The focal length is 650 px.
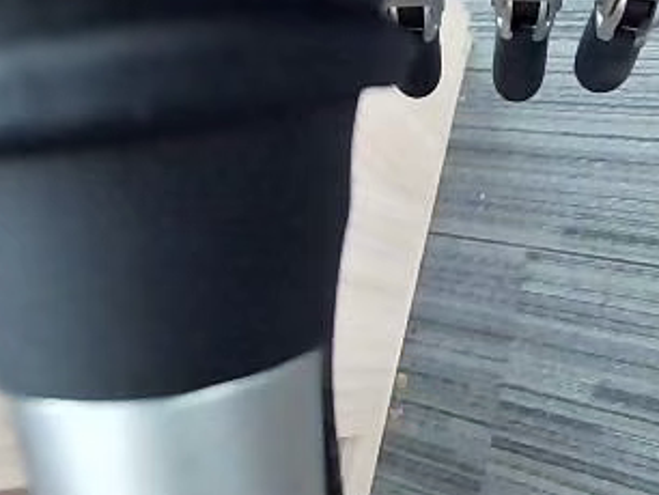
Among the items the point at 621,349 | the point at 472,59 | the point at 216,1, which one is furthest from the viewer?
the point at 472,59

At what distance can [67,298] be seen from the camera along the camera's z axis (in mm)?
58

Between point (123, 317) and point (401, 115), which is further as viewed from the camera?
point (401, 115)

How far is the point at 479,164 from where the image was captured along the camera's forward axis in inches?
26.55

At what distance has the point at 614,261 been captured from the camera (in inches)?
22.84

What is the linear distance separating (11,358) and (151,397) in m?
0.013

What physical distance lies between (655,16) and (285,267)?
139mm

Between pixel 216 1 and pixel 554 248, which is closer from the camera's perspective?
pixel 216 1

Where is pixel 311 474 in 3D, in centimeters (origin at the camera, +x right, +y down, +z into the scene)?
(-0.2, 2.4, 7.0)

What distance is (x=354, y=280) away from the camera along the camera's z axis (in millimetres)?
624

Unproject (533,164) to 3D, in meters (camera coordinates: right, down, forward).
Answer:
(0.207, -0.085, 0.641)

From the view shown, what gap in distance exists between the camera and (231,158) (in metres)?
0.056

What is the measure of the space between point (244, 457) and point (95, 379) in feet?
0.050

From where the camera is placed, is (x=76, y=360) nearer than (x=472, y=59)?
Yes

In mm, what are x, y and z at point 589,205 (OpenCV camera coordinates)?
(252, -41, 603)

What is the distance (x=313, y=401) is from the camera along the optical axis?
0.069 m

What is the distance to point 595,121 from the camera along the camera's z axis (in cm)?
61.3

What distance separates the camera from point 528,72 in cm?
19.9

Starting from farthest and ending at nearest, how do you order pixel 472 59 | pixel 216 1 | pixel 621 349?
1. pixel 472 59
2. pixel 621 349
3. pixel 216 1

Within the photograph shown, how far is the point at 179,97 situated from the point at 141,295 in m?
0.017

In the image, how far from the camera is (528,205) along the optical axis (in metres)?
0.637

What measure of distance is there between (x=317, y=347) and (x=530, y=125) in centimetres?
63.3

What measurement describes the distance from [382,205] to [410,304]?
12.1 centimetres
